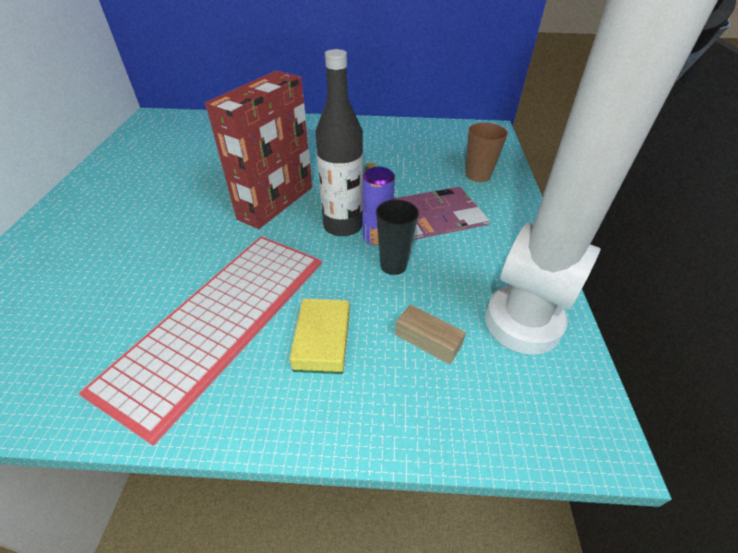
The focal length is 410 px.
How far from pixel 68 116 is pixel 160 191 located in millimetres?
280

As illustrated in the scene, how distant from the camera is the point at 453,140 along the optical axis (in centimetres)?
103.4

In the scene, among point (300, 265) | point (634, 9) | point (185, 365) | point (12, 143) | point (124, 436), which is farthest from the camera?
point (12, 143)

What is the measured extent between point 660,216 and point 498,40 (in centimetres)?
54.7

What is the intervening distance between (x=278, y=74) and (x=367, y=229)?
0.314 metres

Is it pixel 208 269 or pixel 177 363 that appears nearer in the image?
pixel 177 363

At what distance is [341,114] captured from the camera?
0.616m

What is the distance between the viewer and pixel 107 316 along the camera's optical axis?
62.1cm

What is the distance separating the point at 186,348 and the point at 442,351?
349 millimetres

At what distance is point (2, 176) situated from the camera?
748mm

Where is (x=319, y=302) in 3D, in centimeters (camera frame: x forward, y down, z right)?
(60.3, 3.9, -7.2)

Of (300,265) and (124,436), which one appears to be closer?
(124,436)

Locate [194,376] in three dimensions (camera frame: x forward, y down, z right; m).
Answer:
(0.531, 0.129, -0.226)

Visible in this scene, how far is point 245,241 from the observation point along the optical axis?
2.457ft

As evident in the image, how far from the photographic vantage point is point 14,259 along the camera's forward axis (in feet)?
2.320

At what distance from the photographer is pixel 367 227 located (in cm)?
71.8

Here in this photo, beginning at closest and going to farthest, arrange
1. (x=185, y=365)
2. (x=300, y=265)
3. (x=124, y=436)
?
(x=124, y=436) → (x=185, y=365) → (x=300, y=265)

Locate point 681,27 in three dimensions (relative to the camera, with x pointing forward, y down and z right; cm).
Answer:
(26.7, -16.2, 20.3)

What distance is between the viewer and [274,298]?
628 millimetres

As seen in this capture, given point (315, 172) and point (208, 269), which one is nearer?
point (208, 269)

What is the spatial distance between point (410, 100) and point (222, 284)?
2.433 feet

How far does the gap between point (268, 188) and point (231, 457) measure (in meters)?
0.463

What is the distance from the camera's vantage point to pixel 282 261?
0.687 metres
